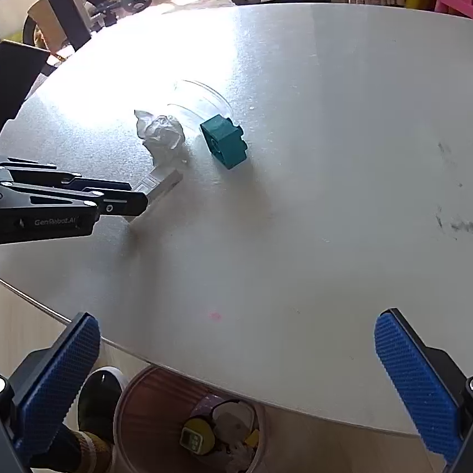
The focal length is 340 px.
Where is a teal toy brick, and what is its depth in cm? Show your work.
Location: (224, 140)
Edges: (213, 117), (239, 162)
Apparent span = √((239 − 213)² + (162 − 117)²) = 52 px
Real span ≈ 4.2 cm
Depth = focal length × real span / apparent span = 340 × 4.2 / 52 = 27.5 cm
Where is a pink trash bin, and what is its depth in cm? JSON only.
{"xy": [159, 400], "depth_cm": 47.7}
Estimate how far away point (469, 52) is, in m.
0.311
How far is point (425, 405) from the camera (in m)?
0.072
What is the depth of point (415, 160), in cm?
23.7
